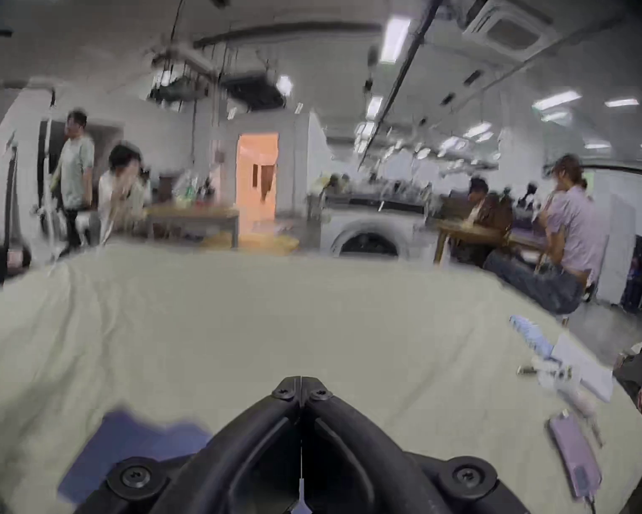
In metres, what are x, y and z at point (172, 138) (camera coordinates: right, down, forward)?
(-3.498, -2.957, 4.621)

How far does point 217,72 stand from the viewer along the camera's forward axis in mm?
4259

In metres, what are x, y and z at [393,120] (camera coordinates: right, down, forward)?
(2.466, -4.520, 6.933)

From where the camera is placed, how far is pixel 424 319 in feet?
1.675

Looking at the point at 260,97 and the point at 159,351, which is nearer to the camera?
the point at 159,351

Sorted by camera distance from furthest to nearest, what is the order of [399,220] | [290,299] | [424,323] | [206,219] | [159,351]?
[399,220]
[206,219]
[290,299]
[424,323]
[159,351]

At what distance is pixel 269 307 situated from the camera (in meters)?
0.524

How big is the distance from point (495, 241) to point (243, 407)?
4.892 feet

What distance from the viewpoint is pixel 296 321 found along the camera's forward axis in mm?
471

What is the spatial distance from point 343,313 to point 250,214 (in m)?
6.350

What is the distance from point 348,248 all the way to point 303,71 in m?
7.520

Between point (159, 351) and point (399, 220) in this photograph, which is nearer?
point (159, 351)

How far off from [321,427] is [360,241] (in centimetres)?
131.2

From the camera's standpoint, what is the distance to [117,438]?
0.151m

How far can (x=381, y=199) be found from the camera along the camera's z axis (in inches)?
50.03

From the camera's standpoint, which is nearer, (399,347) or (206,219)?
(399,347)

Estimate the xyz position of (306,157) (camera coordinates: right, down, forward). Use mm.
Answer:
(-329, -2577, 5883)

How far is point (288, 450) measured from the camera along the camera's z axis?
0.070 metres

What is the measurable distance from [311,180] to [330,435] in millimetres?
6695

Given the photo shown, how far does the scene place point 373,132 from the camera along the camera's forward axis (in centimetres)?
703.7

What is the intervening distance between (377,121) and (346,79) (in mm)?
1715

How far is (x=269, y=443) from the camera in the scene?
0.202ft

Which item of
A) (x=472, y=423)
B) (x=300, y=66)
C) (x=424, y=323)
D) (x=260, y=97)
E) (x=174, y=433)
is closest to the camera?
(x=174, y=433)
